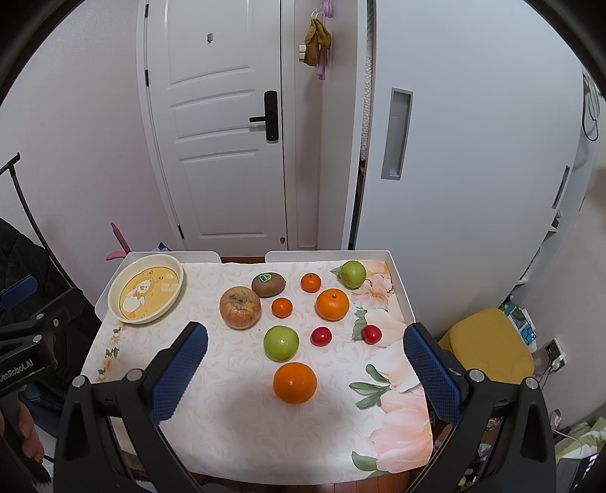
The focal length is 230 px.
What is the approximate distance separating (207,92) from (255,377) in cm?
125.8

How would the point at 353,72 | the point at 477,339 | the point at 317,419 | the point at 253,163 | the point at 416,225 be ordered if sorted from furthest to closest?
the point at 253,163 → the point at 477,339 → the point at 416,225 → the point at 353,72 → the point at 317,419

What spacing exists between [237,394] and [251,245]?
133.7 centimetres

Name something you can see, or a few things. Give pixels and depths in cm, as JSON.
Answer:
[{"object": "white door", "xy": [224, 125], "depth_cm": 102.7}, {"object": "big orange", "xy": [294, 382], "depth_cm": 27.0}, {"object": "white cabinet", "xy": [455, 151], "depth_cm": 40.2}, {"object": "kiwi", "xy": [268, 284], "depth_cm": 42.3}, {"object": "cloth-covered table", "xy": [235, 417], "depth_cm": 26.7}, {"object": "yellow stool", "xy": [489, 341], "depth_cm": 64.0}]

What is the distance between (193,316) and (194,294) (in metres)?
0.055

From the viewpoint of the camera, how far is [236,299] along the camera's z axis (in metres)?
0.361

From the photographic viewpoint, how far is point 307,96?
3.097ft

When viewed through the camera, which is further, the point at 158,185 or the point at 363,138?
the point at 158,185

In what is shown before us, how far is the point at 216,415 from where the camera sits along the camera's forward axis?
267 mm

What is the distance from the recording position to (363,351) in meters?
0.352

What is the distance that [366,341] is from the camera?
1.177ft

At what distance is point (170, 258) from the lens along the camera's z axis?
0.477 meters

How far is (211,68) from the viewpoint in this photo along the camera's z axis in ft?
2.638

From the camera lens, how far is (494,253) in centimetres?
61.9

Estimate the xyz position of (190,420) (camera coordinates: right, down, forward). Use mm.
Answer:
(-168, 238, 253)

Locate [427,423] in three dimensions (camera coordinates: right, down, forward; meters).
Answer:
(0.183, 0.243, 0.244)

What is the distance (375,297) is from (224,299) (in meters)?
0.278

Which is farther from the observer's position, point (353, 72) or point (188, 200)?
point (188, 200)
